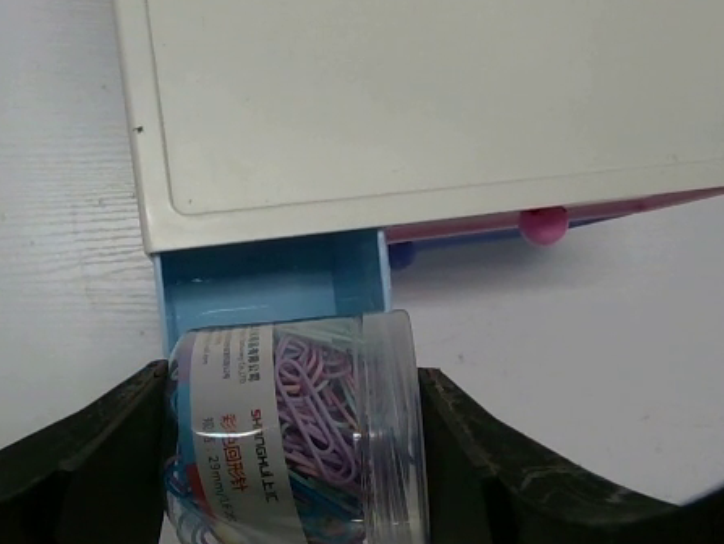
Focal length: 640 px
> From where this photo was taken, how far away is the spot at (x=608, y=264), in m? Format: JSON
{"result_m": 0.41}
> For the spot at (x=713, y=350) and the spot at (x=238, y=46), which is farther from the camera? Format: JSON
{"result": "spot at (x=713, y=350)"}
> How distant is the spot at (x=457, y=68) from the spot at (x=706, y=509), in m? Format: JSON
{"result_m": 0.19}
